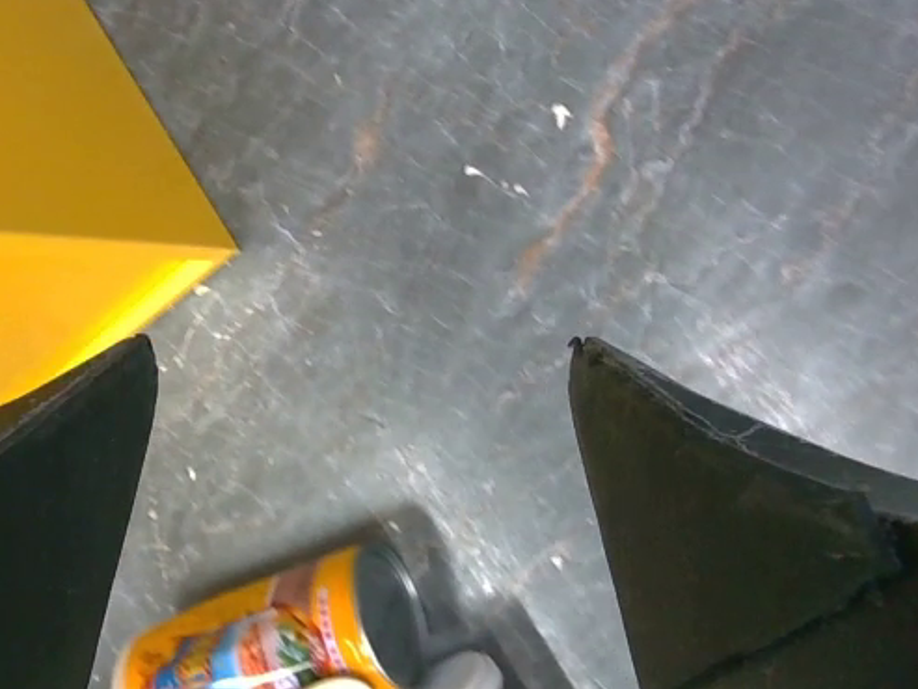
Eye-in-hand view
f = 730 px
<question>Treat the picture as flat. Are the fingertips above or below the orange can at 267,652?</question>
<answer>above</answer>
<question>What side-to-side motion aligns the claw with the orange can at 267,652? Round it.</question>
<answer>left by 0.04m</answer>
